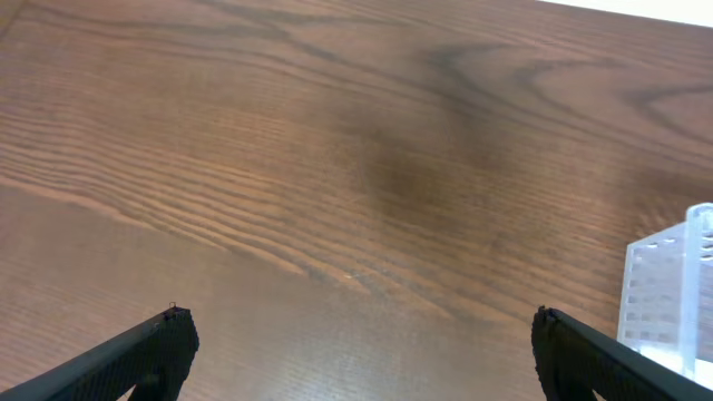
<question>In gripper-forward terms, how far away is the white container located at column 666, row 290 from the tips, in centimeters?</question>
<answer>12.3 cm</answer>
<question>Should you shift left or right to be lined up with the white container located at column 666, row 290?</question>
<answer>Right</answer>
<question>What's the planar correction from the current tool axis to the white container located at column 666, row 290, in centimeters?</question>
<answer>21.0 cm right; 9.0 cm down</answer>
